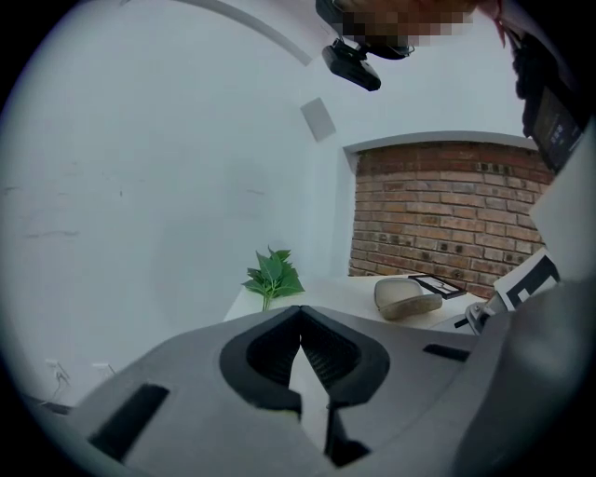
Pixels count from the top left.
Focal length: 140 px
Quick one: depth of pixel (301, 243)?
=> About 77.3 centimetres
Pixel (348, 175) further away than pixel (397, 179)?
=> Yes
Does pixel (291, 120) fall at a range of less than 97 centimetres from the camera?
=> Yes
Please report the distance between the lens and pixel (404, 193).
=> About 63.1 centimetres
Ranking pixel (388, 194) and pixel (259, 289) by distance from the camera, which comes out farther?
=> Pixel (388, 194)
